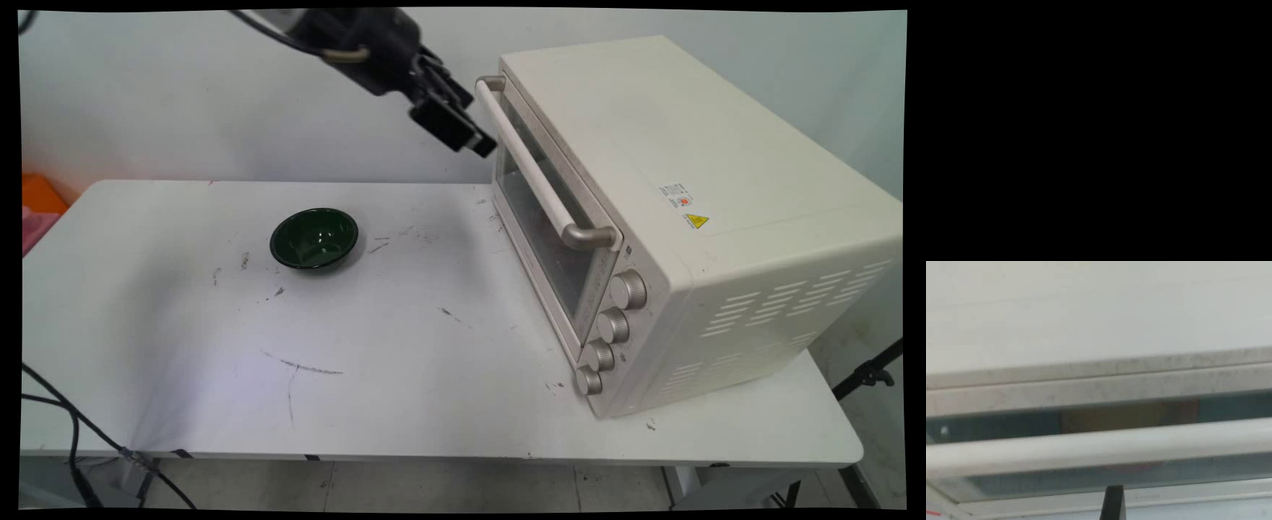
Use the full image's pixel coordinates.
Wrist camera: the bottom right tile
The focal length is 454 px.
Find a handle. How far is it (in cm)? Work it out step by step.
Location: (1151, 446)
Endpoints: (1149, 427), (1151, 460)
Size in the image = sqrt((1151 - 1149)^2 + (460 - 427)^2) = 33 px
Real size ≈ 2.1 cm
Depth = focal length * real size / size in the image = 454 * 2.1 / 33 = 28.9 cm
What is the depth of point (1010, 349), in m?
0.28
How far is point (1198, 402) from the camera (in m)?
0.33
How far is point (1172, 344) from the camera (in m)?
0.28
